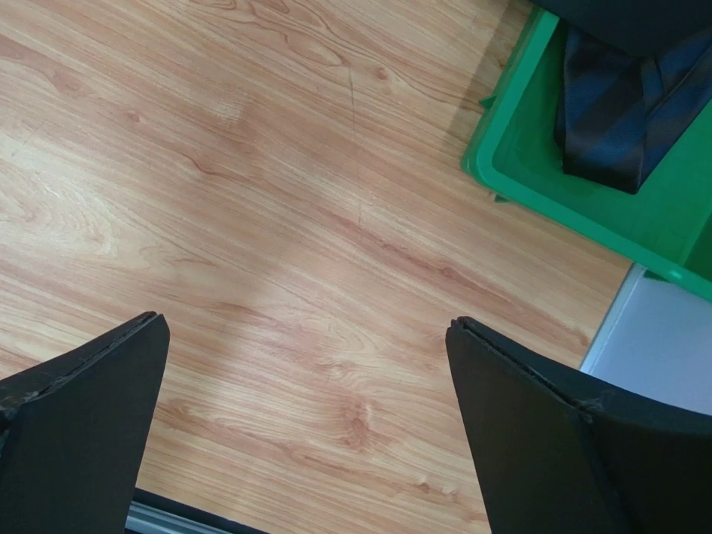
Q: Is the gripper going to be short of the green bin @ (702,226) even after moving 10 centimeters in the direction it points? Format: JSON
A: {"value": true}
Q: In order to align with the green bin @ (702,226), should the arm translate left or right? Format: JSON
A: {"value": "right"}
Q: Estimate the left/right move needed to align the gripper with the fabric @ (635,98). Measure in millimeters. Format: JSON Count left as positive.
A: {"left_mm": -228}
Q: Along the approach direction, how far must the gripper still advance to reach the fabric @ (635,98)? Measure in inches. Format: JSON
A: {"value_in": 8.7}
